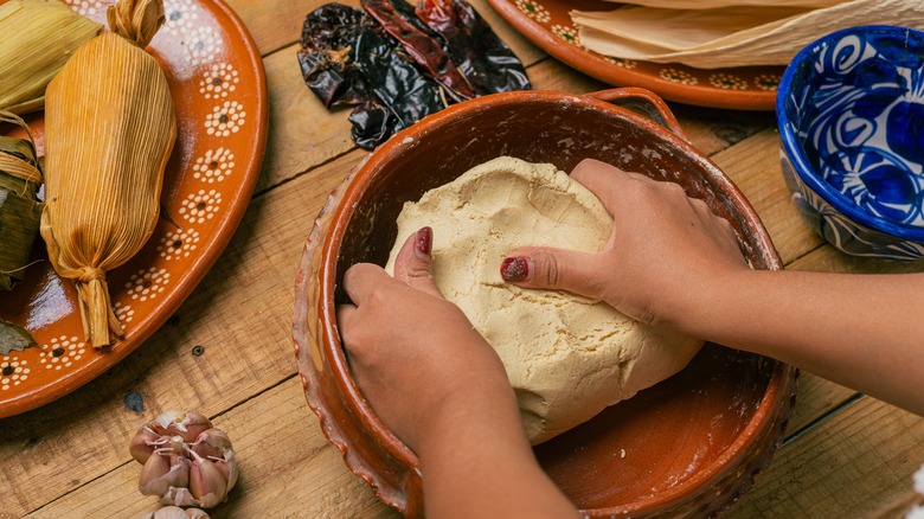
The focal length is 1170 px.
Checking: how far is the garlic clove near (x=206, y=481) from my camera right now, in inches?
27.6 in
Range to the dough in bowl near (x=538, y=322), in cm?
68.4 cm
